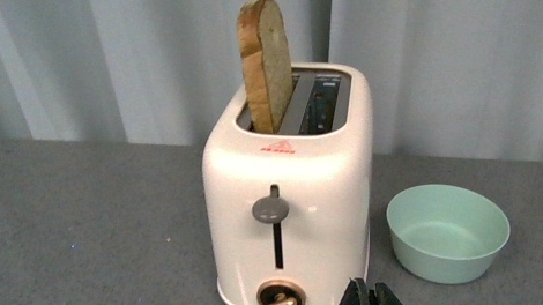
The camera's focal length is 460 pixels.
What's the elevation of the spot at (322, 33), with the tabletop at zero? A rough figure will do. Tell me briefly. It's 17 centimetres up.
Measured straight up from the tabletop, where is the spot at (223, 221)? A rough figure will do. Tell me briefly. Its height is 11 centimetres.
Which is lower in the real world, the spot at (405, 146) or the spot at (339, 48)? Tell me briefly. The spot at (405, 146) is lower.
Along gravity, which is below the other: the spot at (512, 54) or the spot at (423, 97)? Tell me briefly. The spot at (423, 97) is lower.
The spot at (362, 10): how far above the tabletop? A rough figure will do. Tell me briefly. It's 20 centimetres up.
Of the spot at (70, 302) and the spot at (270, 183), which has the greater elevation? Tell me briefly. The spot at (270, 183) is higher.
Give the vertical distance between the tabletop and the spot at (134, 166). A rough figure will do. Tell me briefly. Its height is 0 centimetres.
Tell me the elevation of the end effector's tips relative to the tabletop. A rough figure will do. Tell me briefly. The drop is 23 centimetres.
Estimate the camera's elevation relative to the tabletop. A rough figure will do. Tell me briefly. The camera is at 30 centimetres.
